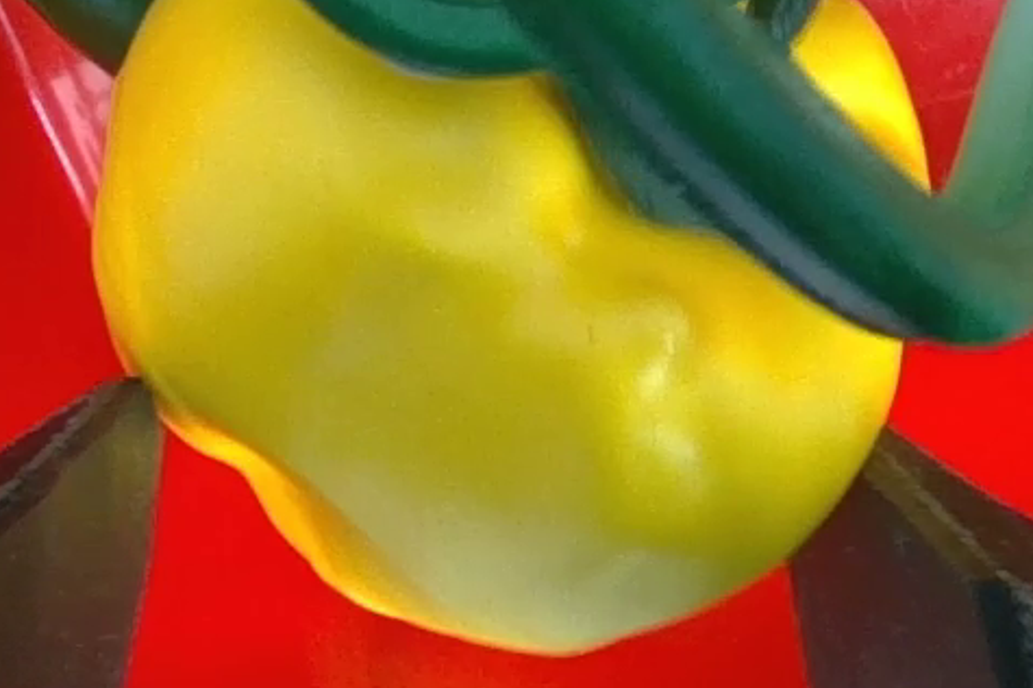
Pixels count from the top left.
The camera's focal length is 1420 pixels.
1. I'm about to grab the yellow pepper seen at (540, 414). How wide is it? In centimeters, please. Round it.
roughly 6 centimeters
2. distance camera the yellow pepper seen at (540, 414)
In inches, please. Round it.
4 inches.
